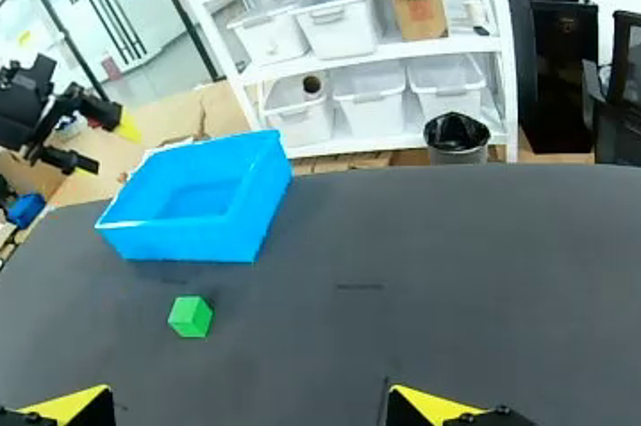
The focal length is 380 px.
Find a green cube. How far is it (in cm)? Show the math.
Position in the image: (190, 312)
Edge pixels: (168, 316), (213, 316)
Apparent span = 213 − 168 = 45 px
Physical span ≈ 4.5 cm
Depth = focal length × physical span / apparent span = 380 × 4.5 / 45 = 38.0 cm
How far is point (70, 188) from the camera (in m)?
2.913
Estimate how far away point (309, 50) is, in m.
1.347
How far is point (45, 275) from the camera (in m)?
0.588
